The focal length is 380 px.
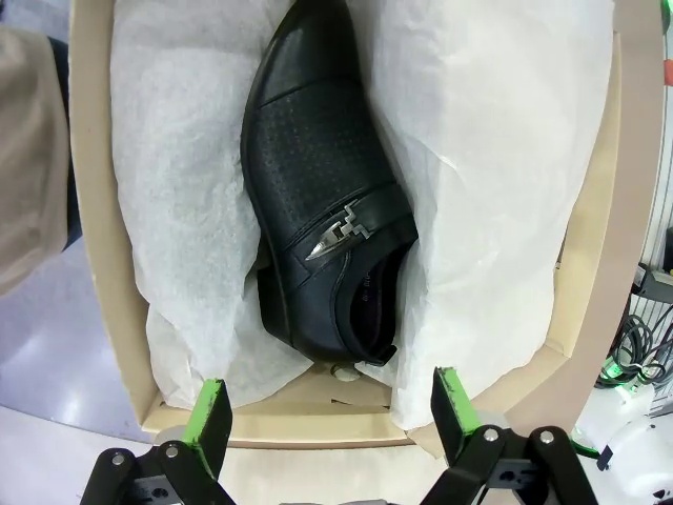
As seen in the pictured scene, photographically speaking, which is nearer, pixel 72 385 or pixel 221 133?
pixel 221 133

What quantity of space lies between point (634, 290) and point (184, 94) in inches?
26.97

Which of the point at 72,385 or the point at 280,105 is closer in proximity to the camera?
the point at 280,105

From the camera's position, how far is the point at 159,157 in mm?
212

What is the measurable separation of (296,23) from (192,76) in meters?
0.074

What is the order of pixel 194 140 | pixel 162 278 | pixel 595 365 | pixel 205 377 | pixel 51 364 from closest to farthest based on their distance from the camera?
pixel 194 140 < pixel 162 278 < pixel 205 377 < pixel 595 365 < pixel 51 364

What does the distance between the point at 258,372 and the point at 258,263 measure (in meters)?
0.090

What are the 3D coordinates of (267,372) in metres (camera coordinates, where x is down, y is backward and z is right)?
(0.090, -0.302, -0.056)

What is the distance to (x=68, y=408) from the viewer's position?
5.390ft

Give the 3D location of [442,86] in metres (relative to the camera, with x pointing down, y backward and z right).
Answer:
(-0.092, -0.179, 0.056)

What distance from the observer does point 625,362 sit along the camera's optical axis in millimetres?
540

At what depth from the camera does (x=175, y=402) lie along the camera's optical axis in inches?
11.42

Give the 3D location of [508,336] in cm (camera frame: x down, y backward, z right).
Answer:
(6.5, -31.2, 15.4)

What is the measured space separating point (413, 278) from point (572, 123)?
16.3cm

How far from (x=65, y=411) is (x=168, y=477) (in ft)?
7.504

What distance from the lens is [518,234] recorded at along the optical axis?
0.255 m

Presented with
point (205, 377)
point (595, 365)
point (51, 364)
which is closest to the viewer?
point (205, 377)

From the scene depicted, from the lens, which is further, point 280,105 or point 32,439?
point 32,439

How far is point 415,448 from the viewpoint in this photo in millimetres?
297

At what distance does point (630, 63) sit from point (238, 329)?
0.460 metres

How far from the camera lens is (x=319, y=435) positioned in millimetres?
269

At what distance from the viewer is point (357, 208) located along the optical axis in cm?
23.7

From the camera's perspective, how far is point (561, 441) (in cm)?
8.2
